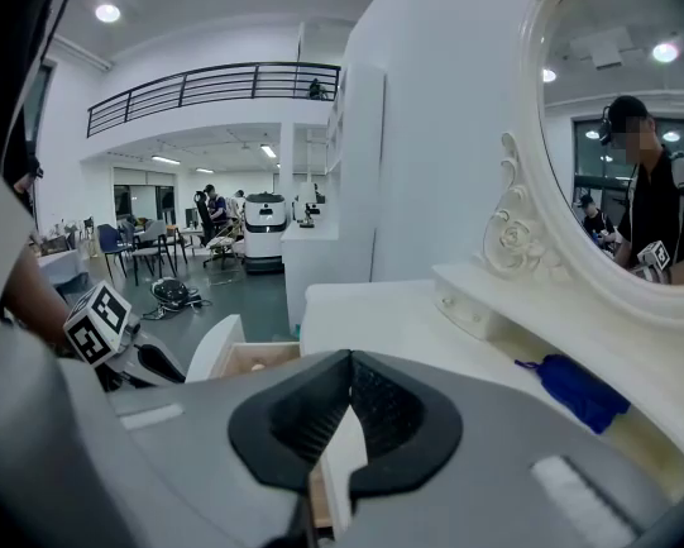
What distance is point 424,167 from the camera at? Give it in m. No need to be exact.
0.64 meters
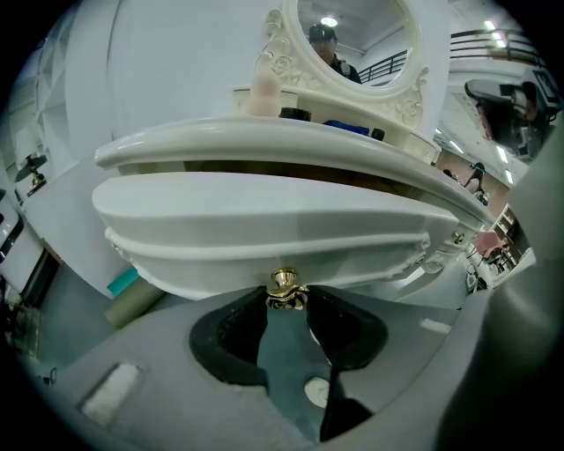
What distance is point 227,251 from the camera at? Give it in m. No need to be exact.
0.09 meters
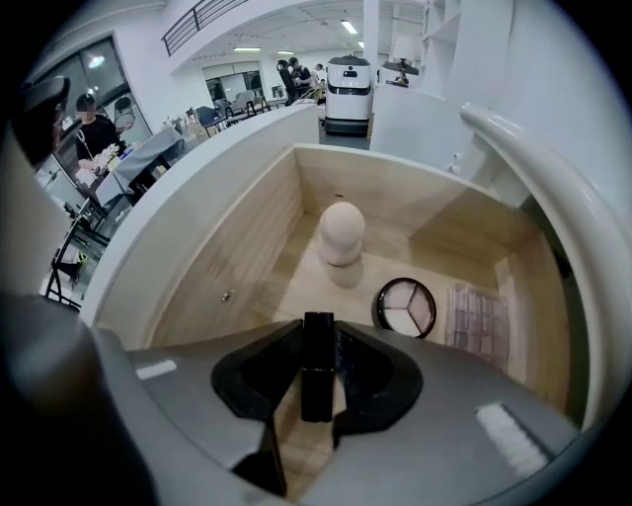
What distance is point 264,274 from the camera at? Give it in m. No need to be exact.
0.12 meters
